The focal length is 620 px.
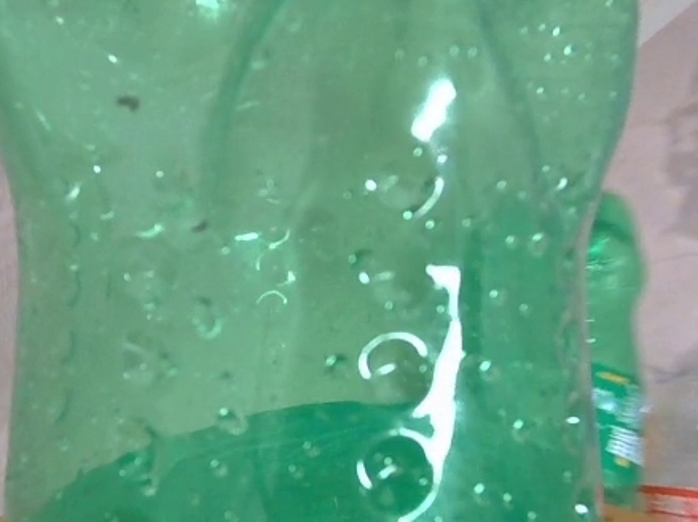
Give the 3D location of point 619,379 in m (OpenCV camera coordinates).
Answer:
(0.086, 0.038, 0.204)

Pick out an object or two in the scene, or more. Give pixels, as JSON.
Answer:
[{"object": "green soda bottle", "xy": [298, 280]}]

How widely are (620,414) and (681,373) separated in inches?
4.17

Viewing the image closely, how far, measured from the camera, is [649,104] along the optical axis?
0.334 m

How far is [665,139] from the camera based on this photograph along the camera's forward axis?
1.079ft

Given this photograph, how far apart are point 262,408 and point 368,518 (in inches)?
0.40

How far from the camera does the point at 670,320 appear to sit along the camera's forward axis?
29.2cm

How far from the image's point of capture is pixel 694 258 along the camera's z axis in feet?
1.014

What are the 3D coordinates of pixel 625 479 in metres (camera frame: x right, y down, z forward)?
(0.084, 0.067, 0.193)

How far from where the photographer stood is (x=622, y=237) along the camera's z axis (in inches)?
9.29

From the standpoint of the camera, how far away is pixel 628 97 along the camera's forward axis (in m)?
0.316

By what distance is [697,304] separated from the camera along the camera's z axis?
0.300 m

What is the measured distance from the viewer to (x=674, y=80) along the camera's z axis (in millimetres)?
345
